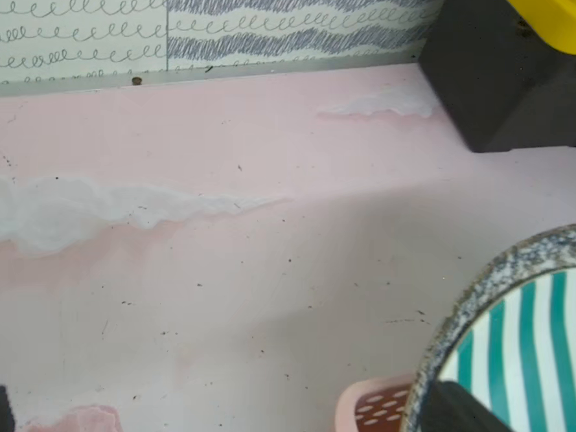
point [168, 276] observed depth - 33 cm.
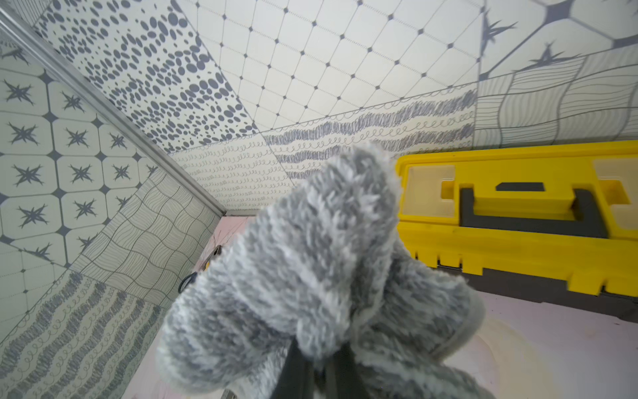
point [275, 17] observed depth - 33 cm.
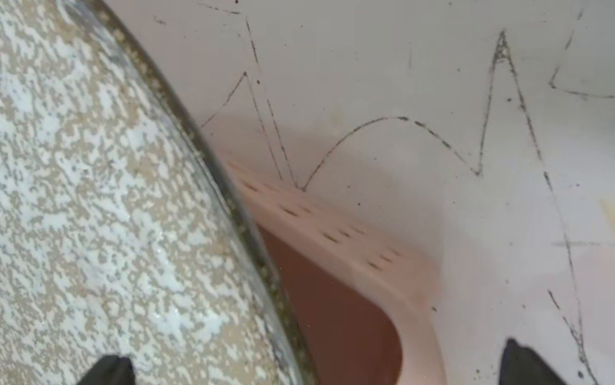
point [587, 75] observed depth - 18 cm.
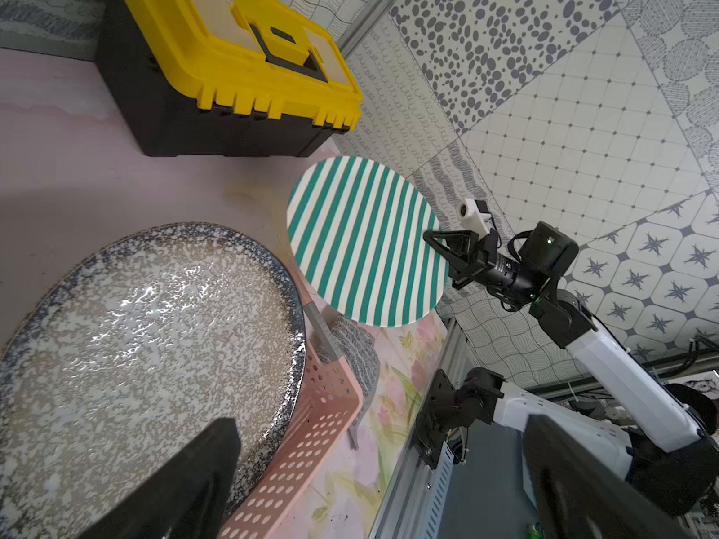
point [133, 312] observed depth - 26 cm.
